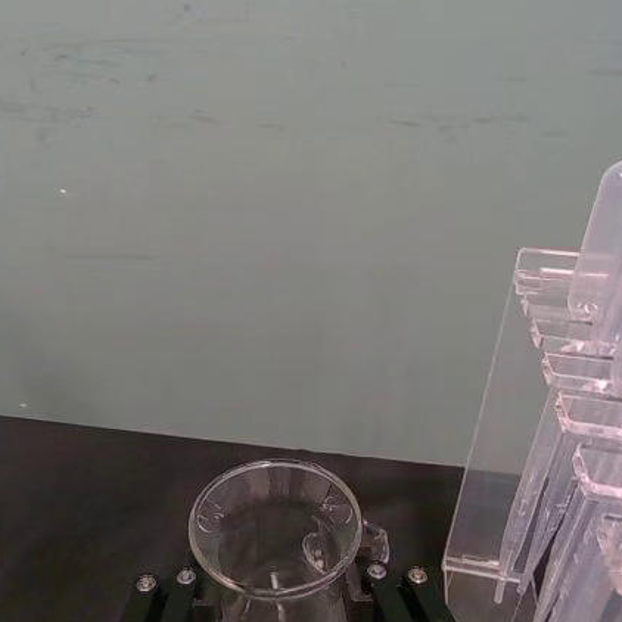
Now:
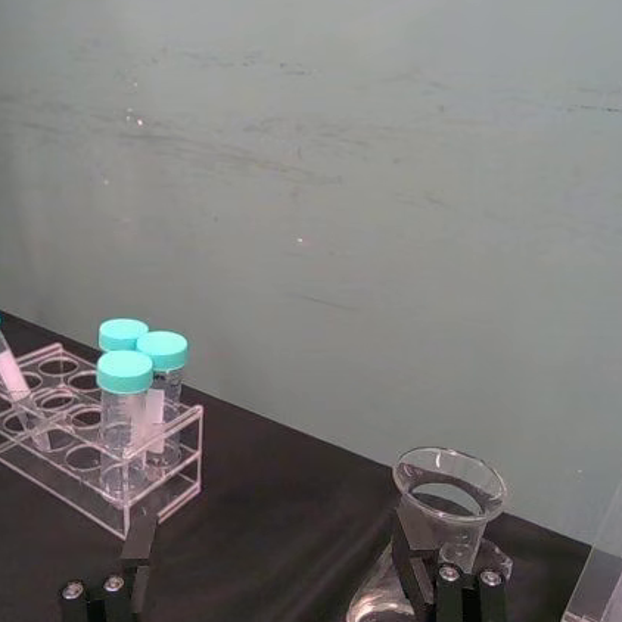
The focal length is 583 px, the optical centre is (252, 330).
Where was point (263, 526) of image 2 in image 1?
[89, 576]
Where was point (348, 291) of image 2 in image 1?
[133, 238]
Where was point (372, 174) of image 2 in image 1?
[126, 98]
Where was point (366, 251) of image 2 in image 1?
[141, 189]
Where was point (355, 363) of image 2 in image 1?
[161, 315]
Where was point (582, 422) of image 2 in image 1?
[395, 320]
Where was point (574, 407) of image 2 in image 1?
[384, 308]
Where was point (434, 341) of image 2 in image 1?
[237, 273]
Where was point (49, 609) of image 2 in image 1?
out of view
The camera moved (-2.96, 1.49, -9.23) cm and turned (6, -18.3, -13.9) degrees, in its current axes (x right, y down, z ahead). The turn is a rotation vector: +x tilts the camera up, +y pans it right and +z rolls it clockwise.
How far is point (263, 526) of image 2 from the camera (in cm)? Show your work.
In image 1: (89, 576)
Lens distortion: small
Corrected for the turn = (89, 576) rotated by (-6, 18.3, 13.9) degrees = (214, 611)
Disparity in y = 611 - 526 = 85 px
Pixels from centre = 611 - 330 = 281 px
Depth = (focal length * move down - pixels from centre * move ahead) / disparity = (583 * 1.49 - 281 * (-9.23)) / 85 = (868.67 - (-2593.63)) / 85 = 3462.3 / 85 = 40.7 cm
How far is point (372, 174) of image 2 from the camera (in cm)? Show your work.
In image 1: (126, 98)
Lens distortion: small
Corrected for the turn = (126, 98) rotated by (-6, 18.3, 13.9) degrees = (364, 166)
Disparity in x = 364 - 372 = -8 px, too small to triangulate
Depth ~ 77.0 cm
